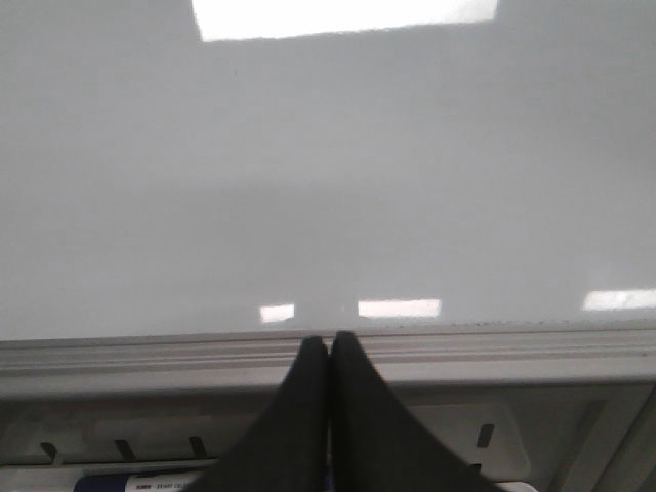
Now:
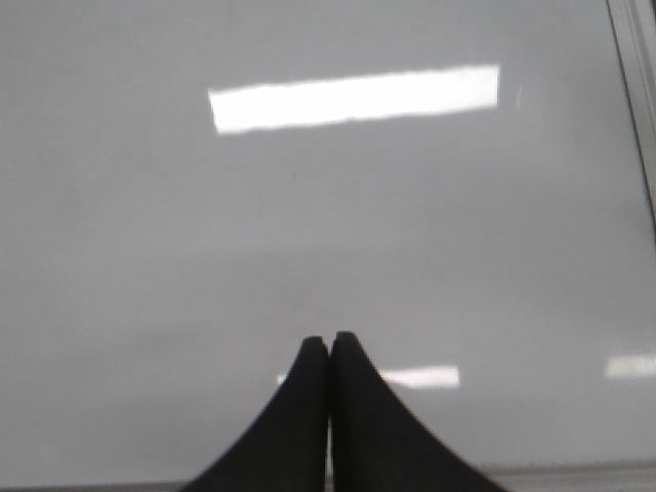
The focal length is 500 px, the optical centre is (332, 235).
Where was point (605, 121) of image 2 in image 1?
out of view
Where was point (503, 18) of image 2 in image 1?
out of view
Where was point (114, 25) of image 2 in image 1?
out of view
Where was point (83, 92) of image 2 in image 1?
out of view
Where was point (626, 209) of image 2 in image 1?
out of view
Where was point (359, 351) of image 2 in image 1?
on the gripper
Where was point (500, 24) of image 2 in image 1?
out of view
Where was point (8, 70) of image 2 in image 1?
out of view
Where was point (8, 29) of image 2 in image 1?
out of view
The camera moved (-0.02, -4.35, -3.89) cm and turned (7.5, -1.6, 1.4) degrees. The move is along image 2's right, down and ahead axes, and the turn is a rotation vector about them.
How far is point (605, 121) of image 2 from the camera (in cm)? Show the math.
In image 1: out of view, so can't triangulate
Depth by eye ≈ 26.2 cm
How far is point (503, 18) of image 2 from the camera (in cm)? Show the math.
In image 1: out of view, so can't triangulate
Depth by eye ≈ 26.9 cm
